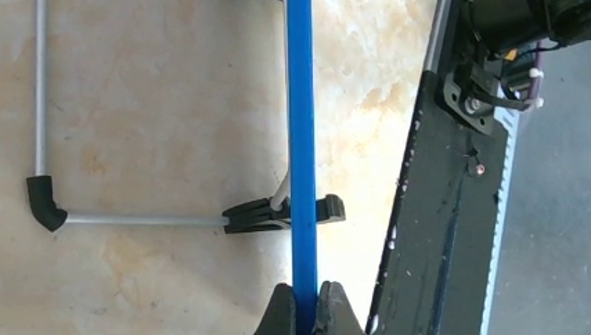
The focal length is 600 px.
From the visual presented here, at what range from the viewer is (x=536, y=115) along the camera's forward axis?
585mm

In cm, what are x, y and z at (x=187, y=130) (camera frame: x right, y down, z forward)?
(-5.9, -1.9, 33.2)

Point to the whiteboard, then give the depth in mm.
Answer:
(301,96), 140 mm

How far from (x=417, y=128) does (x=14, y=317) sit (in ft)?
1.024

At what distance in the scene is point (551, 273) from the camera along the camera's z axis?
558 mm

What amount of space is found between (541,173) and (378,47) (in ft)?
0.779

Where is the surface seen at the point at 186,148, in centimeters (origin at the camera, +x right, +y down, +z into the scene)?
(-5.9, -1.0, 32.9)

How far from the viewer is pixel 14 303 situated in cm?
25.9

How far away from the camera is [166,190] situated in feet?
1.039

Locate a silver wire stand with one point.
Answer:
(43, 68)

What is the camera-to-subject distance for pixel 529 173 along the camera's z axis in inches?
22.03

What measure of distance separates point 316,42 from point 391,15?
0.291 ft

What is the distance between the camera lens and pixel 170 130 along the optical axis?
12.79 inches

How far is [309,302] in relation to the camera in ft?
0.404

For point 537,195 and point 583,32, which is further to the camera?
point 537,195

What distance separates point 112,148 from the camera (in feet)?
0.991

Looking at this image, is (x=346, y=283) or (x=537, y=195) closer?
(x=346, y=283)

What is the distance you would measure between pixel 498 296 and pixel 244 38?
30.3 cm

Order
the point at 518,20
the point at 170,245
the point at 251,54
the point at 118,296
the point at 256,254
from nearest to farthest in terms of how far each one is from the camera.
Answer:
the point at 118,296, the point at 170,245, the point at 256,254, the point at 251,54, the point at 518,20
